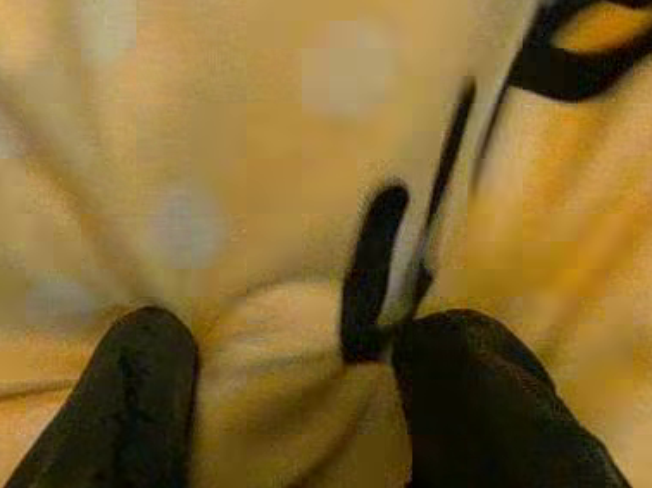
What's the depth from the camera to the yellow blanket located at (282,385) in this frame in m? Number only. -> 0.091
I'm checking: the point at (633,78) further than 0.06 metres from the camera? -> yes
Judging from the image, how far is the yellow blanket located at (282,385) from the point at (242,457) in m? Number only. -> 0.011
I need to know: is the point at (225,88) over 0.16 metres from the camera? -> no
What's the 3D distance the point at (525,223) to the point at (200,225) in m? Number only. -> 0.042
